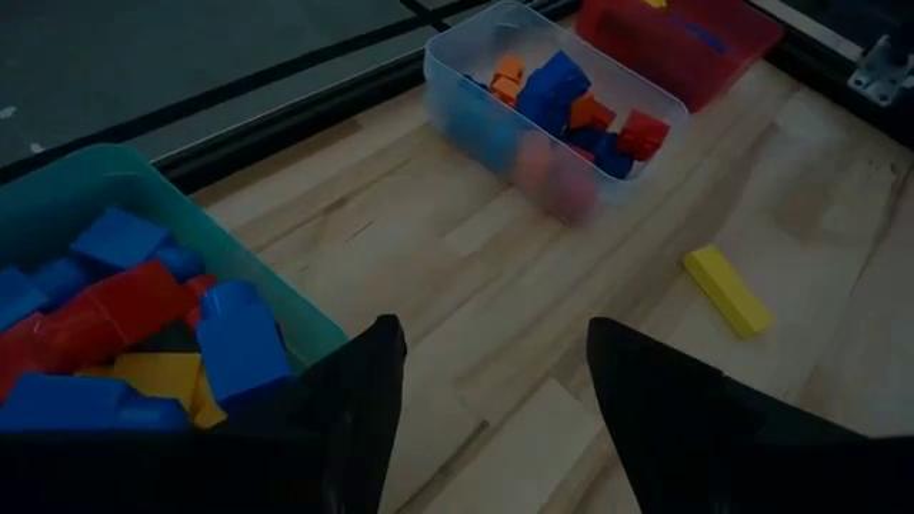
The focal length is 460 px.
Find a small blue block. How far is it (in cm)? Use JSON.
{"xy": [243, 351], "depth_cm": 19.7}
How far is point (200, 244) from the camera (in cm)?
25.1
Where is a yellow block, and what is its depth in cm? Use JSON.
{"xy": [747, 314], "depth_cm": 33.1}
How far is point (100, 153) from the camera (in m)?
0.236
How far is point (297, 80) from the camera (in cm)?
165.2
